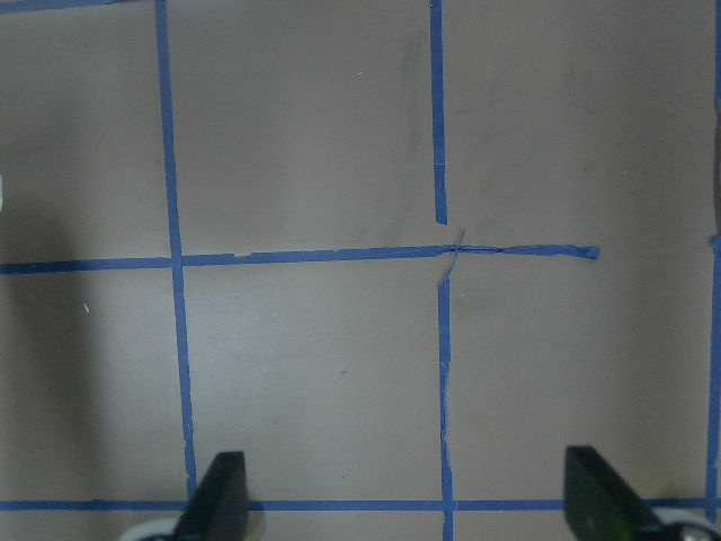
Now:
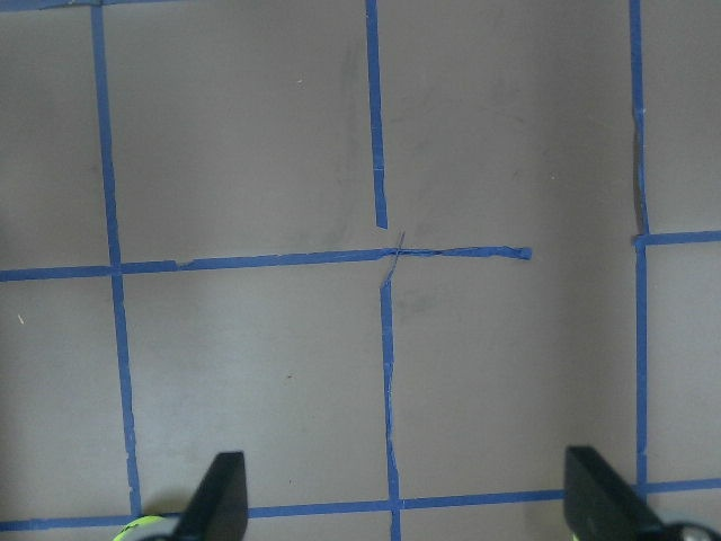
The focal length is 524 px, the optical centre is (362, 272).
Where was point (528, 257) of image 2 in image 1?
[596, 257]
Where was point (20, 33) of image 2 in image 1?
[87, 27]
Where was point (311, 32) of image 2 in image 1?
[373, 21]
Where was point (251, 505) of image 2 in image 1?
[303, 498]
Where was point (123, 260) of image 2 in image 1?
[183, 253]
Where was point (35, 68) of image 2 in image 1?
[101, 62]
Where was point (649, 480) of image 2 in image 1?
[718, 495]
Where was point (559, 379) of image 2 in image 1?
[625, 385]
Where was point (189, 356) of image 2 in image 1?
[246, 349]
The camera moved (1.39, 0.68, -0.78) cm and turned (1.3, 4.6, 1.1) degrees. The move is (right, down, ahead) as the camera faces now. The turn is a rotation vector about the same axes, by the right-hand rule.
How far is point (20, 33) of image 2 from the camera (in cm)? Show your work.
Match in image 1: (87, 27)
Lens distortion: small
Corrected for the turn = (87, 27) rotated by (-1.3, -4.6, -1.1) degrees = (29, 36)
Parallax in x = 29 − 20 = 9 px, too small to triangulate
Depth ≈ 45.8 cm
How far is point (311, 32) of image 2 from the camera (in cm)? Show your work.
Match in image 1: (373, 21)
Lens distortion: small
Corrected for the turn = (373, 21) rotated by (-1.3, -4.6, -1.1) degrees = (326, 35)
Parallax in x = 326 − 311 = 15 px
Pixels from centre = 326 − 362 = -36 px
Depth = (focal length × move right − pixels from centre × move ahead) ÷ parallax = (524 × 1.39 − (-36) × (-0.78)) ÷ 15 = (728.36 − 28.08) ÷ 15 = 700.28 ÷ 15 = 46.7 cm
